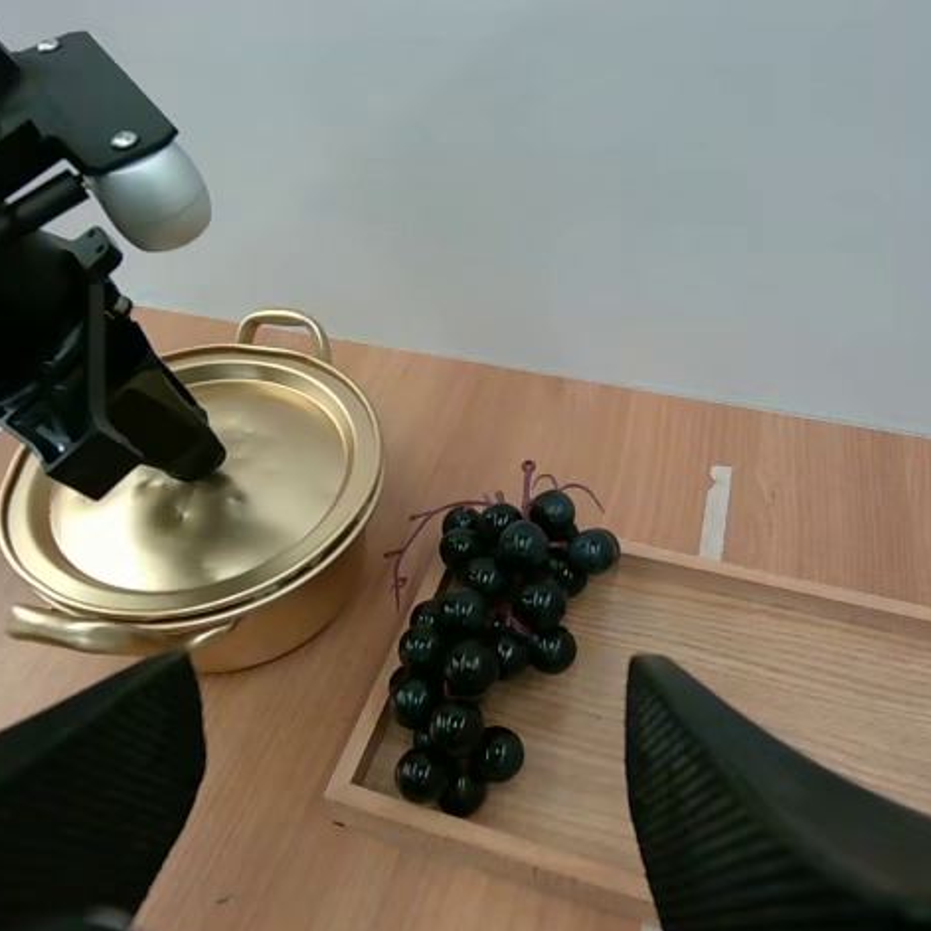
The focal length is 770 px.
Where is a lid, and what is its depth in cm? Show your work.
Pixel: (170, 548)
Edges: (40, 590), (355, 386)
Span in the image = √((355 - 40)² + (590 - 386)²) = 375 px
Physical span ≈ 16.4 cm
Depth = focal length × physical span / span in the image = 770 × 16.4 / 375 = 33.7 cm
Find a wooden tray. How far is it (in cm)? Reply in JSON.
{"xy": [896, 692], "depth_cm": 33.3}
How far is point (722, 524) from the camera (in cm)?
41.4
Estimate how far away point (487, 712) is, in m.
0.332
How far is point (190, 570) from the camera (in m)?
0.310
